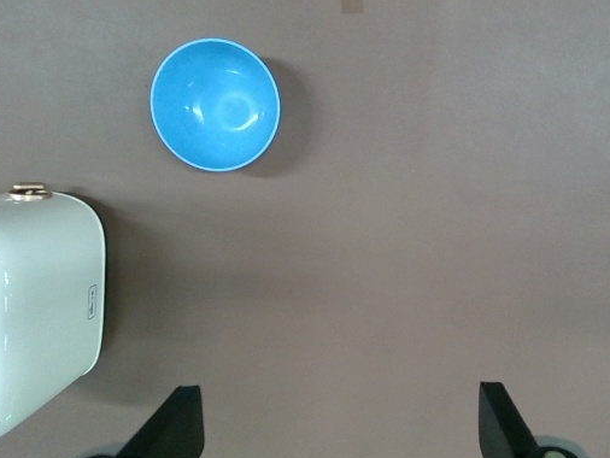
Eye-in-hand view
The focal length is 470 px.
Operator: On the image's horizontal axis, does the blue bowl at (215, 99) fall left or right of the toaster? Format: JSON
Robot: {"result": "right"}
Operator: Does the toaster need to move down or up in the image so that it reaches the blue bowl at (215, 99)? Format: JSON
Robot: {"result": "up"}
Operator: Is the blue bowl at (215, 99) too big across to fit between gripper fingers set to 10in? Format: JSON
Robot: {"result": false}
